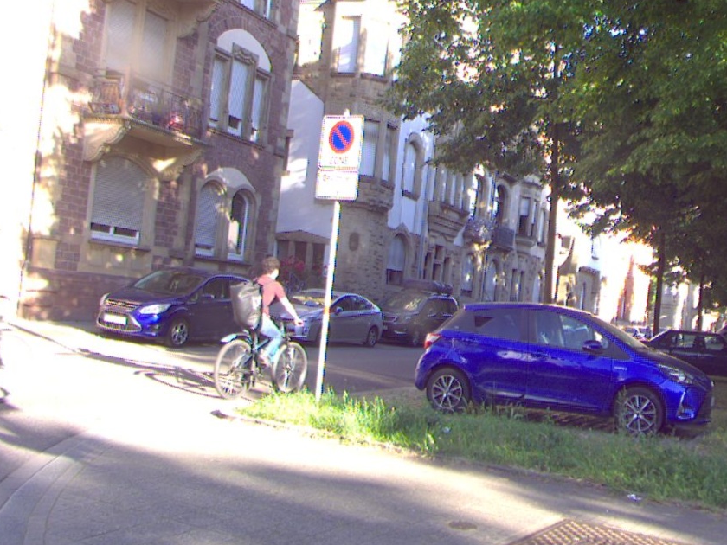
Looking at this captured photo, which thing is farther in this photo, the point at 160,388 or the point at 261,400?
the point at 160,388

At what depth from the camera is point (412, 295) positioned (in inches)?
1149

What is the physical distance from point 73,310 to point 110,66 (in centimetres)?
553

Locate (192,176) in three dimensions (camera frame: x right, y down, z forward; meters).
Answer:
(-4.37, -2.40, 23.83)

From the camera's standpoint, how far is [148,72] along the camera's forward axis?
22.4m

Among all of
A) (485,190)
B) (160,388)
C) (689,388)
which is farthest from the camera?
(485,190)

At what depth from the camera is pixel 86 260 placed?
825 inches

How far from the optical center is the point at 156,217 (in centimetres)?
2270

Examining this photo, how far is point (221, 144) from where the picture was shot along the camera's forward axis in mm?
24954

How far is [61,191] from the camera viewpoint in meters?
20.2

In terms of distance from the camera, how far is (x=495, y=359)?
35.2 feet

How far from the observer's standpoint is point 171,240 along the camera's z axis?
23.3 metres

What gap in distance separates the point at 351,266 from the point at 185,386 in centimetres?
2029

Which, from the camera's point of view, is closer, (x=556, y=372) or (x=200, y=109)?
(x=556, y=372)

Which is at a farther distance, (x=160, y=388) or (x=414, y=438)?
(x=160, y=388)

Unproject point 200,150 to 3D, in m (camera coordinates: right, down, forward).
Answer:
(-3.89, -2.86, 22.29)

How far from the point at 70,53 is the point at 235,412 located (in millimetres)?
13003

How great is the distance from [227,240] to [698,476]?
65.2 ft

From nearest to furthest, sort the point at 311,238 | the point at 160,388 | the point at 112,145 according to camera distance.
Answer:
the point at 160,388
the point at 112,145
the point at 311,238

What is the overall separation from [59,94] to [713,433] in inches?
619

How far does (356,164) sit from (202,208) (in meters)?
15.3

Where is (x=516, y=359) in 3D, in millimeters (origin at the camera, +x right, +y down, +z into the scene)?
(1926, 1055, 10572)

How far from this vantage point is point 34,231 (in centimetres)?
1984
